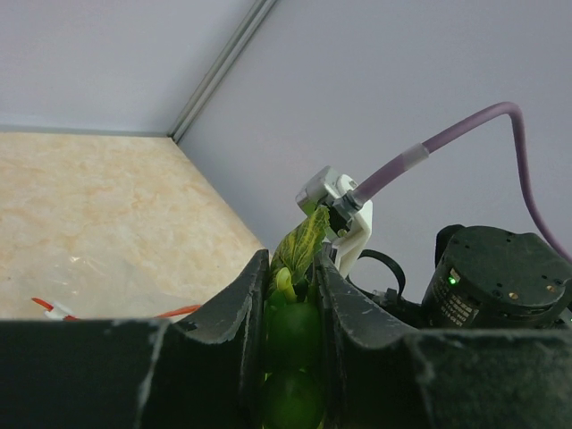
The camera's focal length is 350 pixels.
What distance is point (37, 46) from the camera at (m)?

Around 0.501 meters.

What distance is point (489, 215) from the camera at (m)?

Around 0.649 meters.

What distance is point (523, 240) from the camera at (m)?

Around 0.191 meters.

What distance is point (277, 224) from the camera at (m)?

Around 0.838 meters.

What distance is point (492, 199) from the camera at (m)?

Around 0.641 meters.

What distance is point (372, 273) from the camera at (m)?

Around 0.761 meters.

